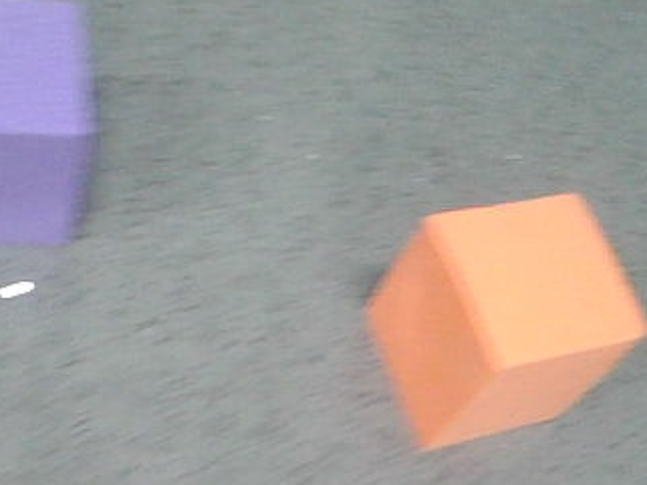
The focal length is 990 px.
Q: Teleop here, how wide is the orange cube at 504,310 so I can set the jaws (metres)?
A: 0.085 m.
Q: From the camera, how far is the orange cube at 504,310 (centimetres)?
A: 31.9 cm.
